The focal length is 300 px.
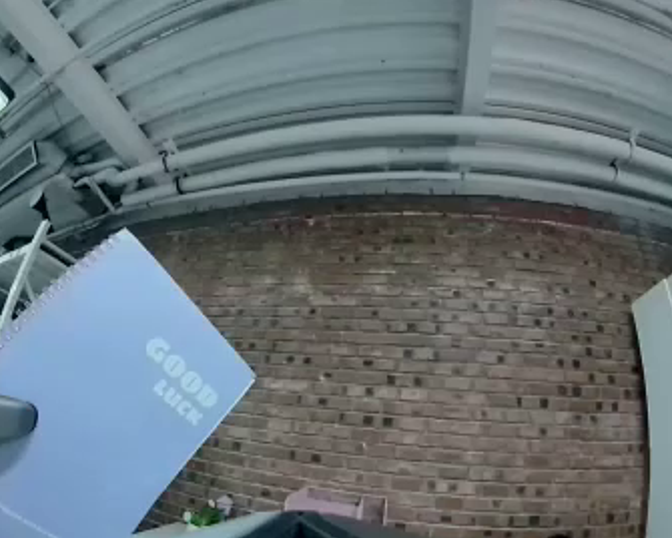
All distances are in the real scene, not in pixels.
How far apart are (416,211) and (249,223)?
915 millimetres

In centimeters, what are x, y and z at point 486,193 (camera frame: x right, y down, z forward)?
(81.7, -43.9, 167.1)

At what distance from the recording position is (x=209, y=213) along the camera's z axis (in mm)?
1877

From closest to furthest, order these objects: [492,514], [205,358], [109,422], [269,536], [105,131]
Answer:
1. [269,536]
2. [109,422]
3. [205,358]
4. [492,514]
5. [105,131]

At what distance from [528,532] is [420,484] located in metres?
0.48

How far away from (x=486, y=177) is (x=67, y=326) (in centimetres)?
172.7

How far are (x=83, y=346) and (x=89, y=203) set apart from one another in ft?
7.69

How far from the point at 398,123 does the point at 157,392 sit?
1434 millimetres

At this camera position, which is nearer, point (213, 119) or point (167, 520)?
point (167, 520)

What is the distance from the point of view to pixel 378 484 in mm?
948

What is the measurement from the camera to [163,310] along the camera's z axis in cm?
22.5

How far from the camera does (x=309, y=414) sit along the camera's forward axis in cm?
113.0

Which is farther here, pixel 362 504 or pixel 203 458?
pixel 203 458

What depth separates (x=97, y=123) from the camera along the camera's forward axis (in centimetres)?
154.5

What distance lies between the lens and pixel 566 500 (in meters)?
0.82

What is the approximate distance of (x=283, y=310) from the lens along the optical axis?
1.42 metres

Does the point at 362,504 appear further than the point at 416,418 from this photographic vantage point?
No

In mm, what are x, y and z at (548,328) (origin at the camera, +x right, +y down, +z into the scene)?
(945, 205, 1216)

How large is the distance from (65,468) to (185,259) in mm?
1716

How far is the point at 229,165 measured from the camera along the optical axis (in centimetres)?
166.1

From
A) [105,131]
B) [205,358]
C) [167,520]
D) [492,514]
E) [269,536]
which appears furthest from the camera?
[105,131]

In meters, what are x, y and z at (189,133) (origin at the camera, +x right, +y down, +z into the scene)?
(-0.883, -0.901, 1.828)

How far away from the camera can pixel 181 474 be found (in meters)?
1.02
